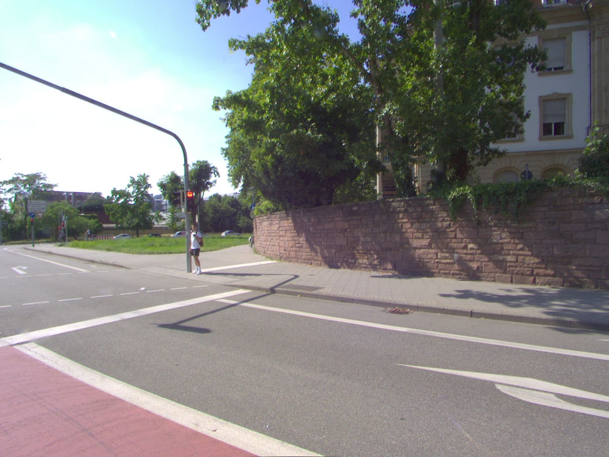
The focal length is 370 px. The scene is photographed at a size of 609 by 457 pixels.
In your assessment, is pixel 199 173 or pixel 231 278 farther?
pixel 199 173

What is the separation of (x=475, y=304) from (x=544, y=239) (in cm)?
316

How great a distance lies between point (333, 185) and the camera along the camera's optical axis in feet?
57.8

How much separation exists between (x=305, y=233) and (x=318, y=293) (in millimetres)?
7028

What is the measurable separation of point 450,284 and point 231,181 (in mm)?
31701

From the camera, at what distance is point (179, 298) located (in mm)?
8931

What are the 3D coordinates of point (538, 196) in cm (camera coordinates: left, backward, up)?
(-578, -945, 76)

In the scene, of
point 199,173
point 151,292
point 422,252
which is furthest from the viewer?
point 199,173

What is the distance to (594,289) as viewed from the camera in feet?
28.6

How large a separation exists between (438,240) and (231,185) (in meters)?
30.4

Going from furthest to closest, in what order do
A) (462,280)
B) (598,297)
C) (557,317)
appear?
(462,280) → (598,297) → (557,317)

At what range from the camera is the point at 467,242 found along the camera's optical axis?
1055cm

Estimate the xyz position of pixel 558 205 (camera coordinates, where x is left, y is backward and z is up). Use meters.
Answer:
(-6.11, -9.20, 0.52)

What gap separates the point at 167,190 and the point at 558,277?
51519 millimetres

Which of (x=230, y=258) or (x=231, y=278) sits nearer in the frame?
(x=231, y=278)

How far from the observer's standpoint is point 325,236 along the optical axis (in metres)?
14.9

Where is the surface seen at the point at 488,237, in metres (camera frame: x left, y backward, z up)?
(-4.93, -10.19, -0.22)

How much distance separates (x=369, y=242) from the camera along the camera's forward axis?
13.0 metres

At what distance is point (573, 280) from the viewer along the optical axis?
901cm

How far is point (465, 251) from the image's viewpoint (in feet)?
34.9

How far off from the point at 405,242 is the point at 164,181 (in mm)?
47836

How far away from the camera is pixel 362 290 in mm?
9500
